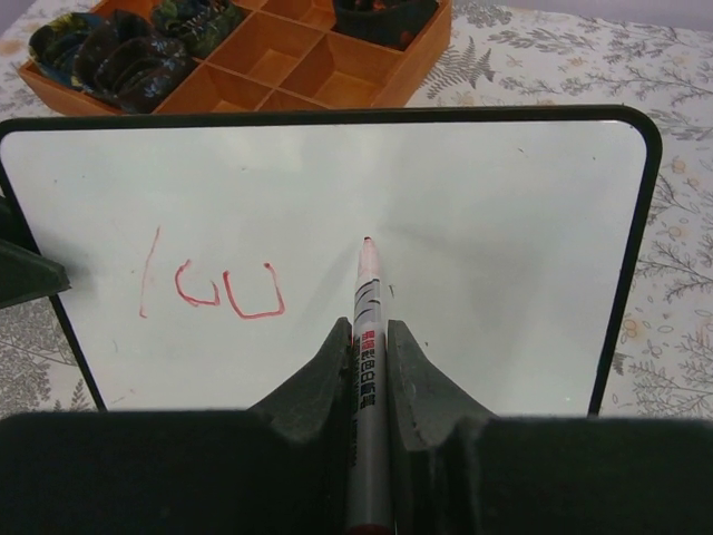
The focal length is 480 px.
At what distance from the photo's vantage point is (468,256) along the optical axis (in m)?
0.223

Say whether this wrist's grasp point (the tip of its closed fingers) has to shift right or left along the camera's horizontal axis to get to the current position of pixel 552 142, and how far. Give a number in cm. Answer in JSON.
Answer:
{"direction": "right", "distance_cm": 7.5}

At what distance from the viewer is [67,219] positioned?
0.797ft

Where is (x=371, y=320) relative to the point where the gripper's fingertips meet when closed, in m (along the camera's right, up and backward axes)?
(-0.001, 0.004, 0.005)

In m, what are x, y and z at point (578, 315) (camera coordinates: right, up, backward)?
(0.108, -0.024, -0.229)

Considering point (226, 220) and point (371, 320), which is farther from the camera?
point (226, 220)

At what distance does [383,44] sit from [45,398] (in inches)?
16.12

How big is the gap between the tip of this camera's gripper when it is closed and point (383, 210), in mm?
83

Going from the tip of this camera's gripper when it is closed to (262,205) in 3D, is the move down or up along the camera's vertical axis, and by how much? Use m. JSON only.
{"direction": "up", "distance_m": 0.049}

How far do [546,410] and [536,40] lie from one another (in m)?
0.397

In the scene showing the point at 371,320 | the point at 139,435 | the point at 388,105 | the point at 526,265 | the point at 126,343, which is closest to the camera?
the point at 139,435

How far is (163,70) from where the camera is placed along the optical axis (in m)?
0.434

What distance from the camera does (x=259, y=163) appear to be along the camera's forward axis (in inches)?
8.50

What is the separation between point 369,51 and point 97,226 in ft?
1.005

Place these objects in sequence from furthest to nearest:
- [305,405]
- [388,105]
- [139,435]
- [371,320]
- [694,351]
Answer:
[388,105]
[694,351]
[371,320]
[305,405]
[139,435]

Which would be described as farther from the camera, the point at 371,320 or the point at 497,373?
the point at 497,373

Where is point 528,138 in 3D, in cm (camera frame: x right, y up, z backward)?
(7.0, 5.3, -19.4)

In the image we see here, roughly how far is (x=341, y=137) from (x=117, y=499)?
18.8cm

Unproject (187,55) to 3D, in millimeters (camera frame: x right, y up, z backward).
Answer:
(-154, 194, -446)

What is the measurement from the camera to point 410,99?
0.468 meters

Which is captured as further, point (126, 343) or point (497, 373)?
point (126, 343)

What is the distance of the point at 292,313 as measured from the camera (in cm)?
25.3

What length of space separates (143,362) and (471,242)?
0.199 m

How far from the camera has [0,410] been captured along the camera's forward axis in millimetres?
367

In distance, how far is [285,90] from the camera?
0.428m

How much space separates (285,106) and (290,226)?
244mm

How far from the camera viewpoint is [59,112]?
1.685ft
